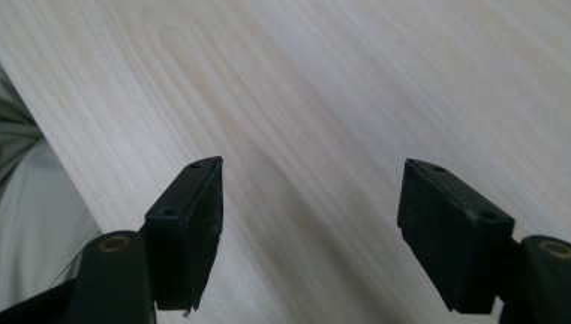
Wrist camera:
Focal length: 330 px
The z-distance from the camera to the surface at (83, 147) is 14 cm.
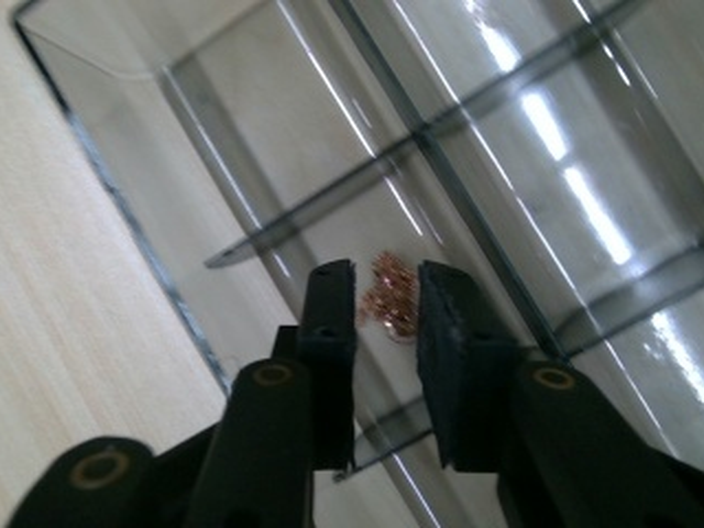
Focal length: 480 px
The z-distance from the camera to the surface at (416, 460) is 14 cm.
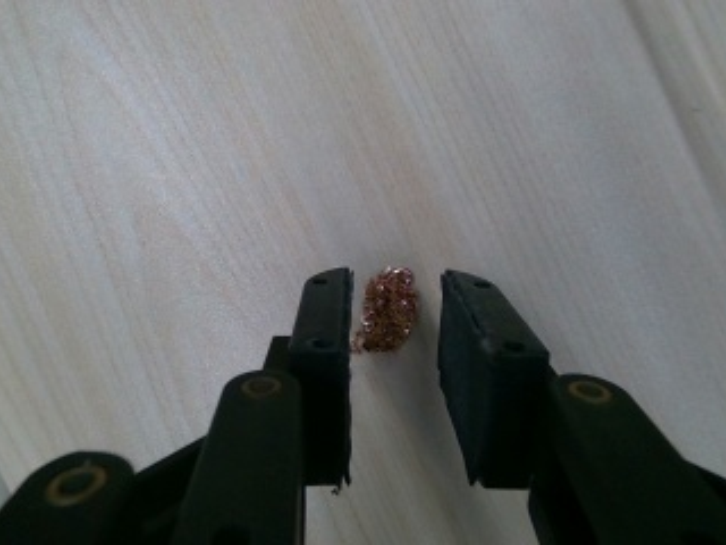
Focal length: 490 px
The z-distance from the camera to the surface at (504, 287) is 12 cm.
